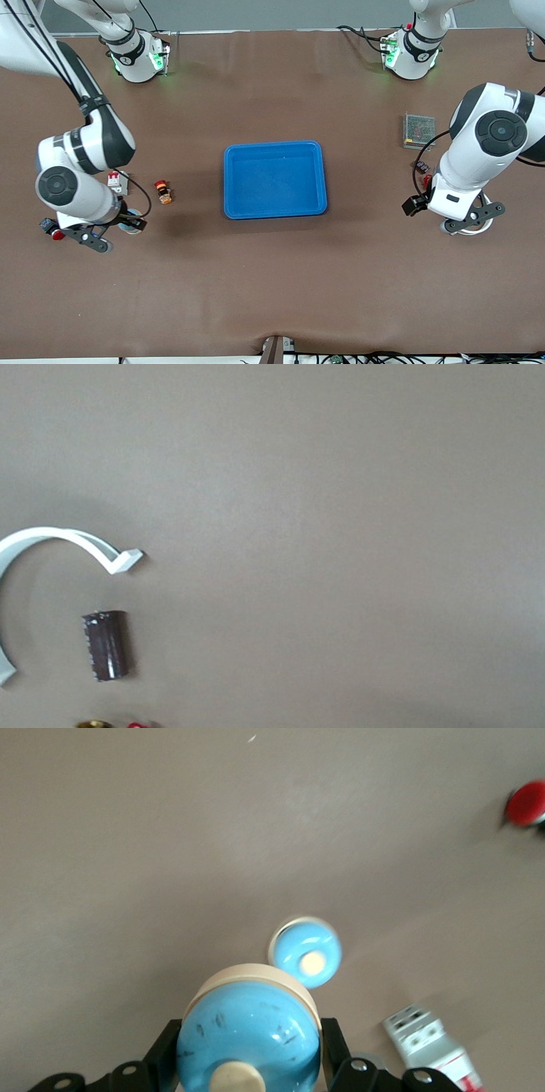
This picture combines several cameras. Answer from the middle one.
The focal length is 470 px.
The longest measurement of the dark cylindrical capacitor at 105,645 is around 6.2cm.
The dark cylindrical capacitor at 105,645 measures 3.6cm across.
From where the picture was taken, the dark cylindrical capacitor at 105,645 is about 41.6cm away.
